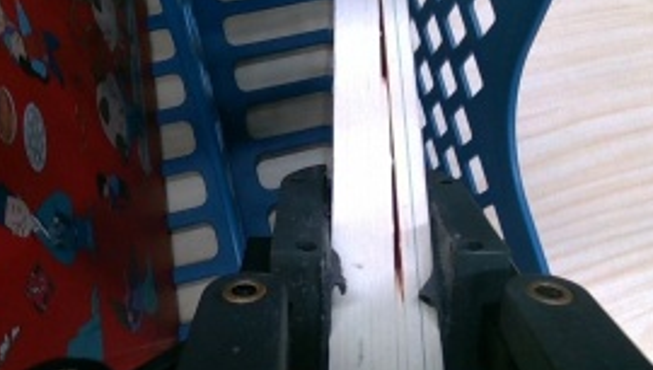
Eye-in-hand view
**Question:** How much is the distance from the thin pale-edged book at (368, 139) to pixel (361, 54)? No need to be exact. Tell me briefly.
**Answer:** About 27 millimetres.

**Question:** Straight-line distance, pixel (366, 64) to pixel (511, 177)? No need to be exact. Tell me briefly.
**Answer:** approx 60 millimetres

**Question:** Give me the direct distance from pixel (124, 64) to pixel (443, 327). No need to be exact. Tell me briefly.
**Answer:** About 172 millimetres apart.

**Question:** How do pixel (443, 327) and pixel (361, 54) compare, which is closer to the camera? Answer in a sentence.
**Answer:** Pretty sure it's pixel (443, 327).

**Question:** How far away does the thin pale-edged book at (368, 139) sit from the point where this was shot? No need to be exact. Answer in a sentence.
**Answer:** That's 105 millimetres.

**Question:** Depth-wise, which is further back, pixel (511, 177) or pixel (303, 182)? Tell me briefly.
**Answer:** Pixel (511, 177), by depth.

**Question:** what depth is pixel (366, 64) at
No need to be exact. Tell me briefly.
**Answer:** About 119 millimetres.

